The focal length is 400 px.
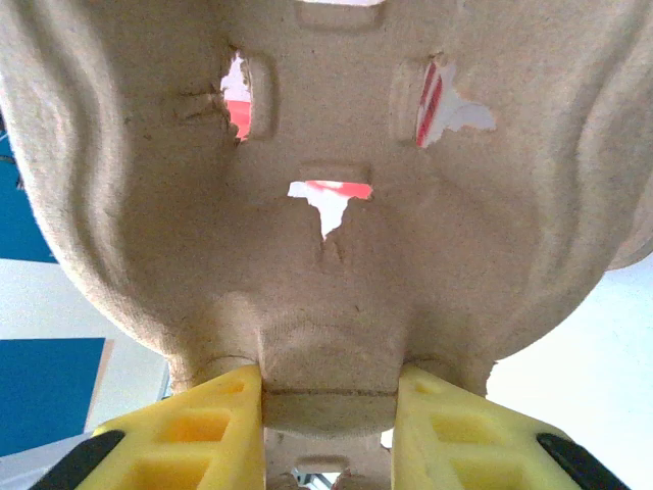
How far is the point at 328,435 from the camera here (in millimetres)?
88

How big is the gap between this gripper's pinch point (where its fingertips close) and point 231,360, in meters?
0.02

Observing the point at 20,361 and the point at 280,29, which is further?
the point at 20,361

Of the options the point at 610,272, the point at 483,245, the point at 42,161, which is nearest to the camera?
the point at 42,161

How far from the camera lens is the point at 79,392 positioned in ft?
2.22

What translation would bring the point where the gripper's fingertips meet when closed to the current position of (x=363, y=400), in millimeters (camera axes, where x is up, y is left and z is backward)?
(1, -7, 9)

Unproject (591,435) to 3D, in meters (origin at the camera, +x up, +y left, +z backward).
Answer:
(-0.145, -0.203, -0.303)

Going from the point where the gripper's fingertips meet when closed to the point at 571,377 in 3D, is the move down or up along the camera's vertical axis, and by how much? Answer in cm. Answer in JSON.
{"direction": "down", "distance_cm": 7.2}

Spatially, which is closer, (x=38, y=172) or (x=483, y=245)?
(x=38, y=172)

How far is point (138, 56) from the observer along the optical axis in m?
0.07

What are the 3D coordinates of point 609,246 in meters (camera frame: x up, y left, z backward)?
(0.000, -0.053, -0.074)

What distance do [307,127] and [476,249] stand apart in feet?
0.15

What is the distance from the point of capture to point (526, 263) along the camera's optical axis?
0.08 m

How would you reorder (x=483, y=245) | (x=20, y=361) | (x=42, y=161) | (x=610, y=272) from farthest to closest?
(x=20, y=361)
(x=610, y=272)
(x=483, y=245)
(x=42, y=161)

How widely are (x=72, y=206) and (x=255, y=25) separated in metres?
0.05

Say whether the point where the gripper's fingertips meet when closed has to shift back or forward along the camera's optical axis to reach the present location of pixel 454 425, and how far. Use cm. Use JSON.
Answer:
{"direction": "back", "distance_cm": 2.2}

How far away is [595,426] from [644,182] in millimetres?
314

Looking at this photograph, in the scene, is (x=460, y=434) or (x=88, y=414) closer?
(x=460, y=434)

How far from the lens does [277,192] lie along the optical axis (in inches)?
3.79

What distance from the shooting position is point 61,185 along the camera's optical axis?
0.07m

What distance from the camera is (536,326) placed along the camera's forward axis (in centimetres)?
8.1

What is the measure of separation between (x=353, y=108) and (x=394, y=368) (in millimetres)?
59

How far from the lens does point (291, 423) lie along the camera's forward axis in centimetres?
8.7

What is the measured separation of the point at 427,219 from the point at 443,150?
0.054 ft

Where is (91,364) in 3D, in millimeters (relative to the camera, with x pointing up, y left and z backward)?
(-205, 399, -680)

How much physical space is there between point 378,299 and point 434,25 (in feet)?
0.18

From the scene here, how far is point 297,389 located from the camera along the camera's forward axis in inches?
3.30
